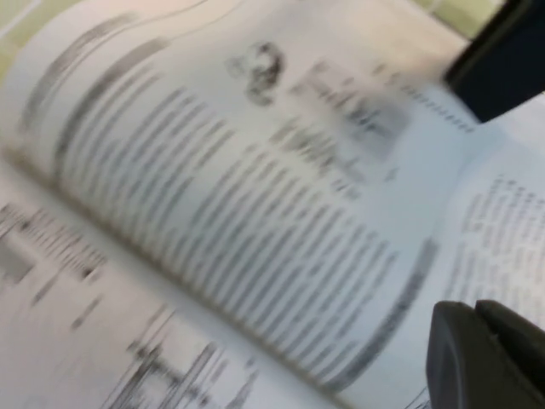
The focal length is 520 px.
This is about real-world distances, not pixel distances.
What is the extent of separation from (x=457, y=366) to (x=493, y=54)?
0.157 m

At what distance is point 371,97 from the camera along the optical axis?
238 millimetres

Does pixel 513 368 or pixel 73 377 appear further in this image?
pixel 73 377

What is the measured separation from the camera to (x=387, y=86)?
242 mm

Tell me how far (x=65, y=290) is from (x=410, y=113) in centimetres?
16.7

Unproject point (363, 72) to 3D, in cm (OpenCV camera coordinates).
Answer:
(4.3, -6.7, 24.2)

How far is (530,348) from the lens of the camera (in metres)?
0.087

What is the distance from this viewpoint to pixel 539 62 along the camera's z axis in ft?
0.637

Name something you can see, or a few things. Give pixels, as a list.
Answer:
- printed paper [256, 214]

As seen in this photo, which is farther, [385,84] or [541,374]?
[385,84]

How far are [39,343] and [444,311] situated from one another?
5.91 inches

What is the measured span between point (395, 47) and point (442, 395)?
19.3 cm

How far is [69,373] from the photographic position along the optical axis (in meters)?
0.189

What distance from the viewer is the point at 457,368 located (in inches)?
3.19

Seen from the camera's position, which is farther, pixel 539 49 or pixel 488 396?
pixel 539 49

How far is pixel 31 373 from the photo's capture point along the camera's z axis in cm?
18.8

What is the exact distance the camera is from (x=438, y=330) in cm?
10.7

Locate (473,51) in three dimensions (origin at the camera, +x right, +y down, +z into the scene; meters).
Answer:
(0.082, -0.067, 0.212)
